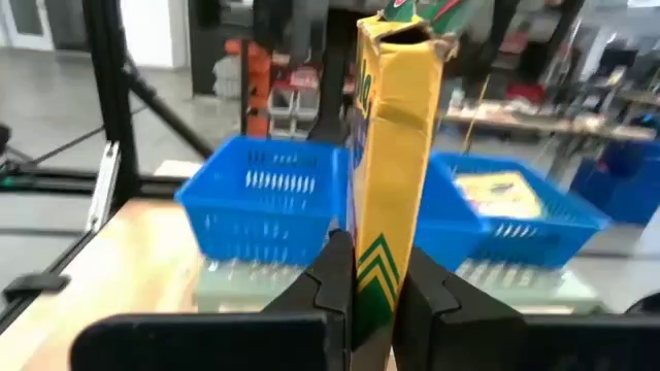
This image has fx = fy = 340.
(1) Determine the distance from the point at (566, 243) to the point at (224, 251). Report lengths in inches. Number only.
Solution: 11
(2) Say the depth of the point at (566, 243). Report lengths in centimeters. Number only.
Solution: 28
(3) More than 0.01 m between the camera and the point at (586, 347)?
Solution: yes
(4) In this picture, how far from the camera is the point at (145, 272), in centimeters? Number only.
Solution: 43
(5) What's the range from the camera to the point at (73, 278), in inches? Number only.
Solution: 16
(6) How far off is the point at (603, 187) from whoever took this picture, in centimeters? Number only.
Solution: 253
